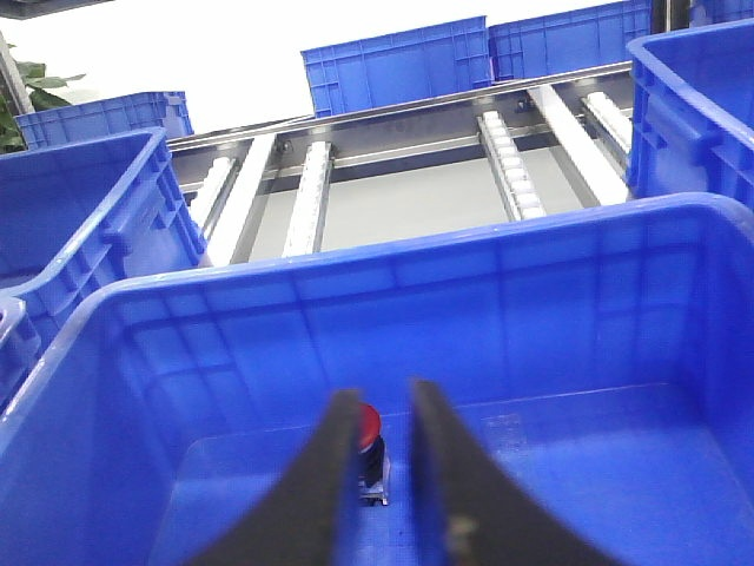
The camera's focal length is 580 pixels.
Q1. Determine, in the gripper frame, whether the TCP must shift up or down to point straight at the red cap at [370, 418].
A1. down

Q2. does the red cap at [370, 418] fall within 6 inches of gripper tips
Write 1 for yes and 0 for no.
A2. 0

